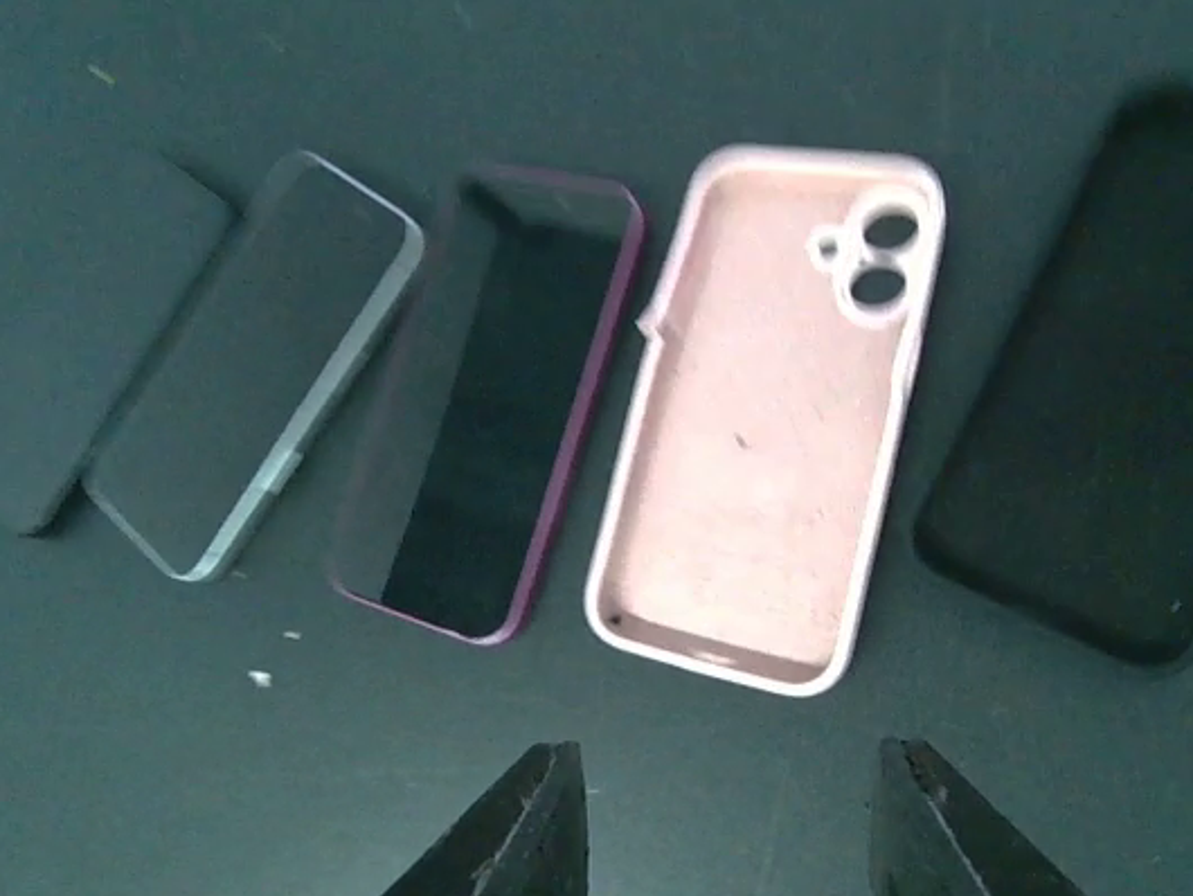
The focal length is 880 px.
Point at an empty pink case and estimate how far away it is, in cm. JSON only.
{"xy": [770, 410], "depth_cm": 25.3}
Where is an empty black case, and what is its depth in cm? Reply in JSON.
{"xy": [1162, 365], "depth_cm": 22.5}
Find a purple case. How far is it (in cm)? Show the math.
Location: (494, 440)
Edge pixels: (414, 621), (560, 171)
Span in the image = √((560 − 414)² + (621 − 171)²) = 473 px
True span ≈ 14.9 cm
Depth = focal length × true span / span in the image = 880 × 14.9 / 473 = 27.7 cm
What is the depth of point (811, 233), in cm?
25.9
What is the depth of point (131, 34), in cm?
36.4
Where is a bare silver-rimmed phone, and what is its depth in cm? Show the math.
Location: (264, 388)
Edge pixels: (143, 552), (366, 187)
Span in the image = √((366 − 143)² + (552 − 187)²) = 428 px
True span ≈ 14.8 cm
Depth = focal length × true span / span in the image = 880 × 14.8 / 428 = 30.4 cm
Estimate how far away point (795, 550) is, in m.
0.24
